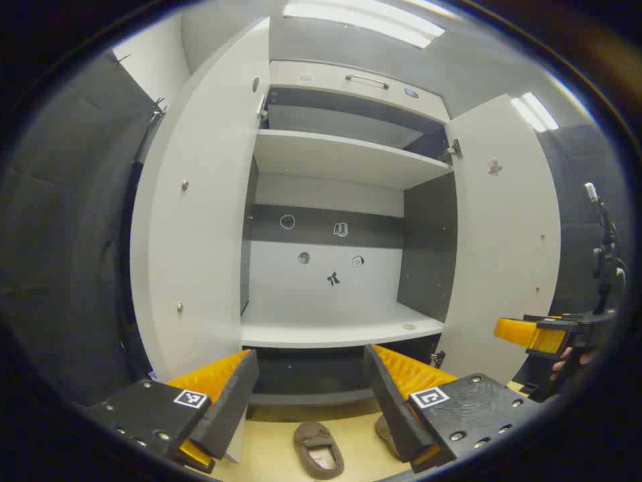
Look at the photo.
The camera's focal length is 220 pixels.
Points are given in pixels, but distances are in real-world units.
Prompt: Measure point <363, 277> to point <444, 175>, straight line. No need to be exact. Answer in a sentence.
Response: The vector from point <363, 277> to point <444, 175> has a length of 441 millimetres.

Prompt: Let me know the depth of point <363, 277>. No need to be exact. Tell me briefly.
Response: The camera sees point <363, 277> at a depth of 660 millimetres.

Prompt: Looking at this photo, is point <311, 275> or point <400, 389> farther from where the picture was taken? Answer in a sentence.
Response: Of the pair point <311, 275> and point <400, 389>, the one farther out is point <311, 275>.

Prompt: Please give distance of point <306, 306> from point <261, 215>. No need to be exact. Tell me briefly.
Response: The estimated distance from point <261, 215> to point <306, 306> is 341 millimetres.

